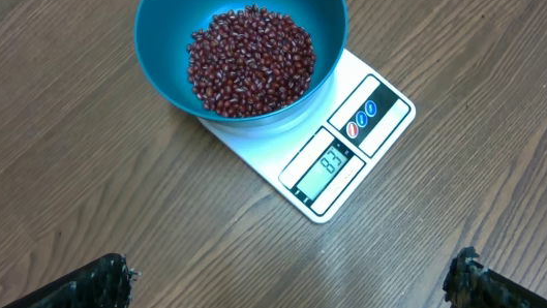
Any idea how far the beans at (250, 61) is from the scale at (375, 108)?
Around 12.7 centimetres
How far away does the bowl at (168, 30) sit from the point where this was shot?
Around 30.1 centimetres
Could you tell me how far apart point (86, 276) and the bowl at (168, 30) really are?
Around 26.5 centimetres
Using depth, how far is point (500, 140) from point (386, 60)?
Around 14.1 centimetres
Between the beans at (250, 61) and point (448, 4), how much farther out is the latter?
Around 5.3 centimetres
